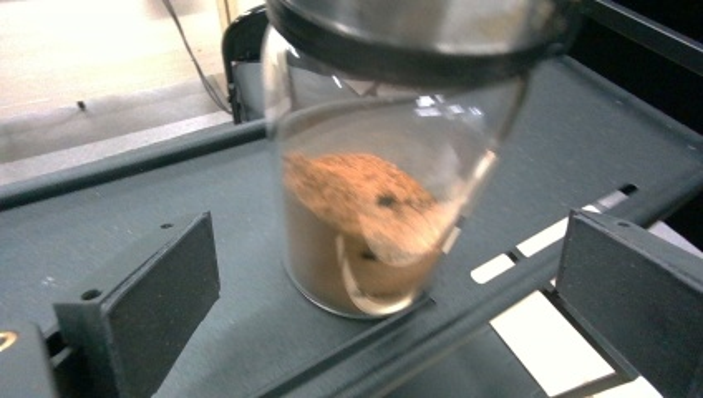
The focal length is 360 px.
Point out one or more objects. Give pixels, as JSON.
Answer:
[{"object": "shelf", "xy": [166, 191]}, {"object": "jar", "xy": [365, 241]}]

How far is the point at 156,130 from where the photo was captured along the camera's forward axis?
68.07 inches

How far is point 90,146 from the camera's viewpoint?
63.99 inches

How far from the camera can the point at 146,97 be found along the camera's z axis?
1.895 meters

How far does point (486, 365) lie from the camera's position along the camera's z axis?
0.405 meters

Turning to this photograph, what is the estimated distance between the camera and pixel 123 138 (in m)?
1.674

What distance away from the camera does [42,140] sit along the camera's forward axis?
1.638 metres
